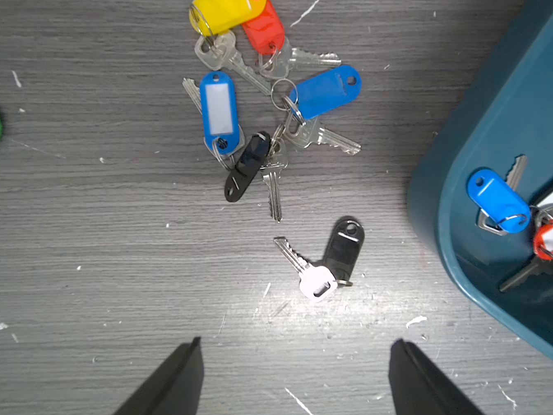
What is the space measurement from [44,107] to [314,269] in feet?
0.668

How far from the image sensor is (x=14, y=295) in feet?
0.667

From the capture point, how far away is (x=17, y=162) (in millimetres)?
190

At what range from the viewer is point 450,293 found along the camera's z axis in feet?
0.643

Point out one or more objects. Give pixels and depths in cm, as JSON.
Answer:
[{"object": "black-tagged key", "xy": [344, 252], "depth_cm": 19.1}]

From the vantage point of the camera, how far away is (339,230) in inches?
7.47

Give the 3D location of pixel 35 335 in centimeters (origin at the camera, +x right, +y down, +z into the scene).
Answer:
(-17.2, 8.6, 20.7)

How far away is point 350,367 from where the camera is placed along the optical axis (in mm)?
206

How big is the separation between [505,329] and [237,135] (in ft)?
0.774

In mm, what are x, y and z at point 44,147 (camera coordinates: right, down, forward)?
(-152, -37, 188)

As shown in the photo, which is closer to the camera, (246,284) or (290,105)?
(290,105)

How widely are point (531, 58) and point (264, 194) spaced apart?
0.486ft

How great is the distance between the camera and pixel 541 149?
7.02 inches

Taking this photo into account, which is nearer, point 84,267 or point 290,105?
point 290,105

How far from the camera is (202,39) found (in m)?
0.174

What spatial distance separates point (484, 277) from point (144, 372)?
0.256 metres

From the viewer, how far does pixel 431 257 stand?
19.3cm
